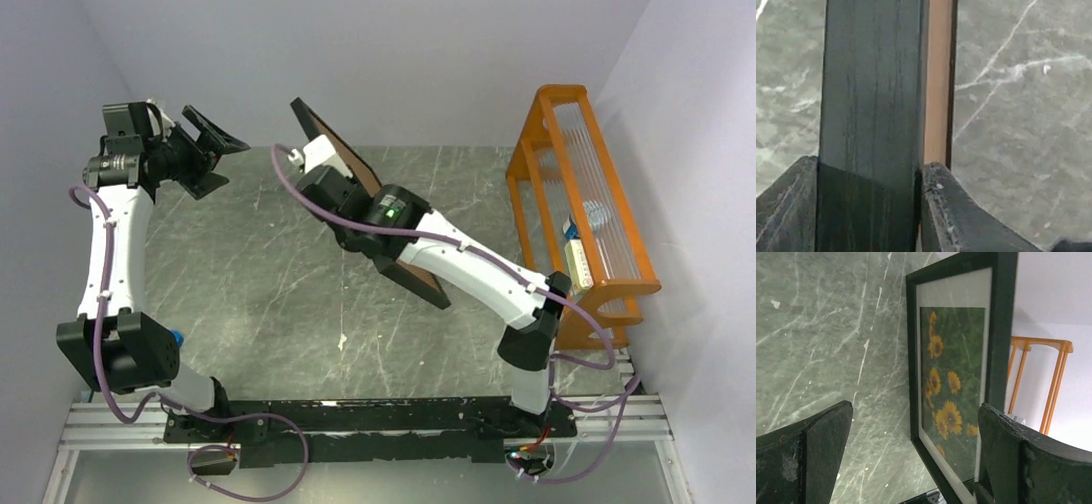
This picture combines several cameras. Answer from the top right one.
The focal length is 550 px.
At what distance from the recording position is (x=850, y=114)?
13.8 centimetres

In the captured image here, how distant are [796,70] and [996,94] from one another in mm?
187

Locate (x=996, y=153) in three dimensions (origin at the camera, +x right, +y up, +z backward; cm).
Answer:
(6.6, -2.5, -51.2)

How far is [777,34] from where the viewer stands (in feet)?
1.401

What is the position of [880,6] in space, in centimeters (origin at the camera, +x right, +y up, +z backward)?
(-1.1, 3.0, -13.5)

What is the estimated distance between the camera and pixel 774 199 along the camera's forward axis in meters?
0.110

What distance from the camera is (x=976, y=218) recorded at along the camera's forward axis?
0.327 ft

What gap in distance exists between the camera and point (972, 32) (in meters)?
0.503

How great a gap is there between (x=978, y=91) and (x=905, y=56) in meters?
0.375

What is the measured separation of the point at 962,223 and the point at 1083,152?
0.483 metres

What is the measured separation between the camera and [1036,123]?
533 mm

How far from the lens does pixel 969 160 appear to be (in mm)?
500

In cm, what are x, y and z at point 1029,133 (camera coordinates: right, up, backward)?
(9.9, -0.7, -52.8)

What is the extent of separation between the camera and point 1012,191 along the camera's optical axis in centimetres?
52.0

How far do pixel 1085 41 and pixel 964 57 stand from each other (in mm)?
141

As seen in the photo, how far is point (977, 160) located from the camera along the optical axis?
0.504 metres

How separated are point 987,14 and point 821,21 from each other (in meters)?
0.159

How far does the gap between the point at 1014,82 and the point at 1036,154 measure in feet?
0.238
